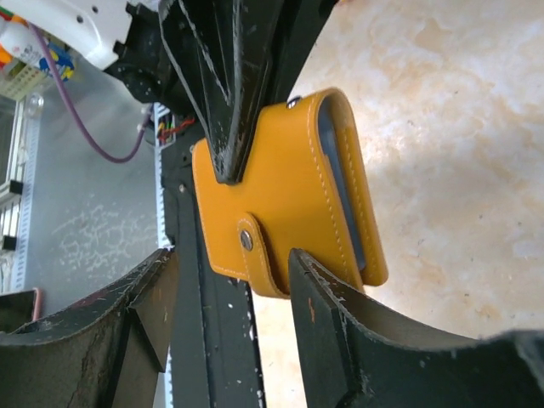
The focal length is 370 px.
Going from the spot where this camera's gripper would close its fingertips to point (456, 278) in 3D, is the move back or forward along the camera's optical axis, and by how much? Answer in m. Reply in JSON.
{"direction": "forward", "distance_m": 0.163}

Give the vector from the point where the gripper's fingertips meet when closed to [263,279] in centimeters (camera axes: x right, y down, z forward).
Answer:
(1.4, 1.0, 0.5)

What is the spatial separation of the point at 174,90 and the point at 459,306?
38.2 cm

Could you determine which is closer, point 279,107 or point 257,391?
point 279,107

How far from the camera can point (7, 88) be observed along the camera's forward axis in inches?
29.89

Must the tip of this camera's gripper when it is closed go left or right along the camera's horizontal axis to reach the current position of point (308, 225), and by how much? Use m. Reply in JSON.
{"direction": "right", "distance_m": 0.030}

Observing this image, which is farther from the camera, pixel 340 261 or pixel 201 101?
pixel 201 101

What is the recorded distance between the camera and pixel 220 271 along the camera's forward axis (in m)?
0.19

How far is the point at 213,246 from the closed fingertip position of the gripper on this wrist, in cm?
4.0

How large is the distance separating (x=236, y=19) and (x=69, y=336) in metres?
0.11

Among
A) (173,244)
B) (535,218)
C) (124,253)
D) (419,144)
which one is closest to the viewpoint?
(535,218)

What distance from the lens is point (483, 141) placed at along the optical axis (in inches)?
12.89

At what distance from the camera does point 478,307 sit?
0.979 feet

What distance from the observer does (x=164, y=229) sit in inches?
18.97

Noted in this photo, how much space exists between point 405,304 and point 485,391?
306 millimetres

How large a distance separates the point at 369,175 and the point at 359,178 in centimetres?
24.7

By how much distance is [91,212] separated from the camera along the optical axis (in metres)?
0.58

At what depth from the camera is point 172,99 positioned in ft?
1.52

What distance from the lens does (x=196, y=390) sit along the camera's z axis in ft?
1.30

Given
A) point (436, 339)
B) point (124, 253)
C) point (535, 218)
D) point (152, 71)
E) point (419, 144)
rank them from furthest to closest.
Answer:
point (124, 253) > point (152, 71) > point (419, 144) > point (535, 218) > point (436, 339)

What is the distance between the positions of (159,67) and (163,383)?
1.200 feet

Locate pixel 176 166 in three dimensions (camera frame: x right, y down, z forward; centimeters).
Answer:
(-13.3, -5.2, 50.0)

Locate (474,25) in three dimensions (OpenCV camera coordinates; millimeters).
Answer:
(187, -165, 356)

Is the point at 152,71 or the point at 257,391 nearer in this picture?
the point at 257,391

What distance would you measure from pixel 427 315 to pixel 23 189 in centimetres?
76.7

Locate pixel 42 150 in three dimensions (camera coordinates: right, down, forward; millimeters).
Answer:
(-473, -111, 715)

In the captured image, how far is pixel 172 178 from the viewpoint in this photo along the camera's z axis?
0.50m
